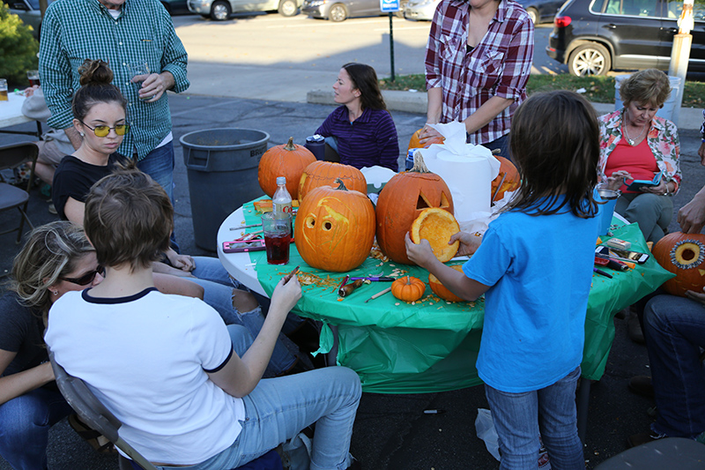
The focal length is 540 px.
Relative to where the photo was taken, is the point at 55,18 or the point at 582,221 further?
the point at 55,18

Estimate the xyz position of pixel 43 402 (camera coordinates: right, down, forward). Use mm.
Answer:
(-1243, 674, 2154)

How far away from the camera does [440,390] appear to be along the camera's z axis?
2.43 m

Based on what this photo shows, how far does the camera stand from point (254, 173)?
14.3ft

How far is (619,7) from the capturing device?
9.87 meters

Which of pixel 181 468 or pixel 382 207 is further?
pixel 382 207

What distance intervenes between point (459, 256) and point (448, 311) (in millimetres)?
434

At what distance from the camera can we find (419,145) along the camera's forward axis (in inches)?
131

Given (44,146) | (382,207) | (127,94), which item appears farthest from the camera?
(44,146)

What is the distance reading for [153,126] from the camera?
3.67 metres

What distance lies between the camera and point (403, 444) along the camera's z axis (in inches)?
107

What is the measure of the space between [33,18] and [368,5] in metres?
11.1

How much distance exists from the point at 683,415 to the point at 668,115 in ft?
18.0

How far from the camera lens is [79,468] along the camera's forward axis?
2607mm

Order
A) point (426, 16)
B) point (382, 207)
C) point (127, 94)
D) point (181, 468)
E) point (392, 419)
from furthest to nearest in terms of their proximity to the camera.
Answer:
1. point (426, 16)
2. point (127, 94)
3. point (392, 419)
4. point (382, 207)
5. point (181, 468)

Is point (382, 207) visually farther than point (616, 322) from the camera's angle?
No

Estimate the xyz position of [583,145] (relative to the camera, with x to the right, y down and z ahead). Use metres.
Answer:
(0.74, -0.28, 1.71)

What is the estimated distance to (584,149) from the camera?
1.71 metres

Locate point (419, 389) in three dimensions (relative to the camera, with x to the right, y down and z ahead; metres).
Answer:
(0.30, 0.69, 2.39)

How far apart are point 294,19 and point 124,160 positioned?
19.3m

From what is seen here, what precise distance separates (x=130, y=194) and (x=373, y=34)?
16397 millimetres

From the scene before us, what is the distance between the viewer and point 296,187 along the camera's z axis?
3076 mm

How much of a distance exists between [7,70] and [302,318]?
30.4ft
